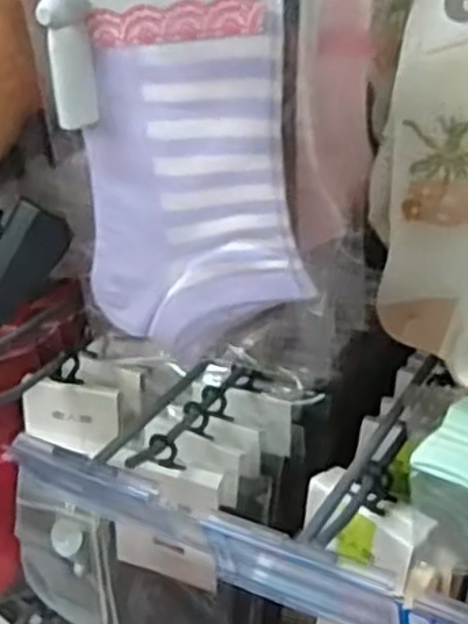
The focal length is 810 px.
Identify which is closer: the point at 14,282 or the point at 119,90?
the point at 119,90

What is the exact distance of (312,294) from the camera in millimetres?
340

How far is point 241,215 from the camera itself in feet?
1.069

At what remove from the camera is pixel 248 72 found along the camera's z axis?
29.6 cm

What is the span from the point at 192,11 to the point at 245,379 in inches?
9.80

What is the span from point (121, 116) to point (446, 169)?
0.150 meters

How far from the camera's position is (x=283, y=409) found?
48.2cm

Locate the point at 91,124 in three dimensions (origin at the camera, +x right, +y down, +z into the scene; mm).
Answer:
(-56, -74, 322)

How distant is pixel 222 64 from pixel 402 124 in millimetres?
120

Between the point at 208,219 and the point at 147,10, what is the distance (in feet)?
0.271

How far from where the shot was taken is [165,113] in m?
0.309

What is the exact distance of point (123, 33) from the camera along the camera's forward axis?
299mm

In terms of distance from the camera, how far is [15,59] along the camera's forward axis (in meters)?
0.336

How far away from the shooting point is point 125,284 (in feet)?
1.186

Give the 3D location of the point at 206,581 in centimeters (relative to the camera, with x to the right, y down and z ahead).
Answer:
(-1.6, 15.2, 45.5)

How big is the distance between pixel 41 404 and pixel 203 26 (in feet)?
0.994

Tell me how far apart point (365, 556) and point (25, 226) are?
229 mm

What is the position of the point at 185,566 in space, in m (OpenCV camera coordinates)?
(-0.027, 0.144, 0.456)

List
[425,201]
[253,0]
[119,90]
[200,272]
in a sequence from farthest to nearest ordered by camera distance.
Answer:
[425,201]
[200,272]
[119,90]
[253,0]

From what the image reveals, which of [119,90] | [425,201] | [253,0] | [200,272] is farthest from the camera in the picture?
[425,201]

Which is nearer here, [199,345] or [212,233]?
[212,233]

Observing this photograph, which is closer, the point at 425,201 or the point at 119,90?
the point at 119,90

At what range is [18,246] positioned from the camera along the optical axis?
1.169ft
